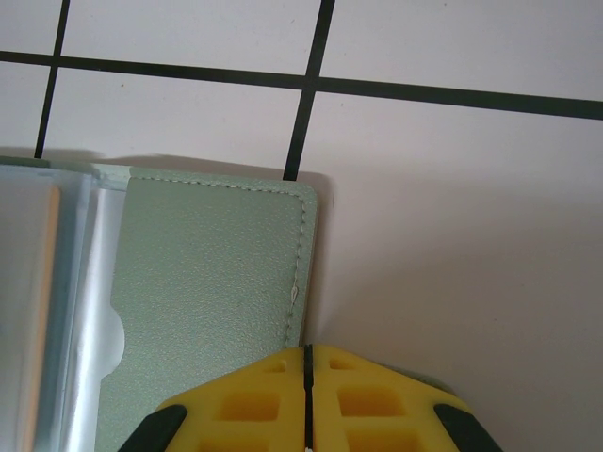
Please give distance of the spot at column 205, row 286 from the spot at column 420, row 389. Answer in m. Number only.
0.059
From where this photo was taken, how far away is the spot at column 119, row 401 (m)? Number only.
0.107
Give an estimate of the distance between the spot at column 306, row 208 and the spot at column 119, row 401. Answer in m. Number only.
0.079
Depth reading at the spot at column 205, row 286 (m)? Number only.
0.100
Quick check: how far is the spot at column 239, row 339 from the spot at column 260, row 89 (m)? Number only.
0.068
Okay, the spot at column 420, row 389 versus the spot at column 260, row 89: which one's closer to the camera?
spot at column 420, row 389
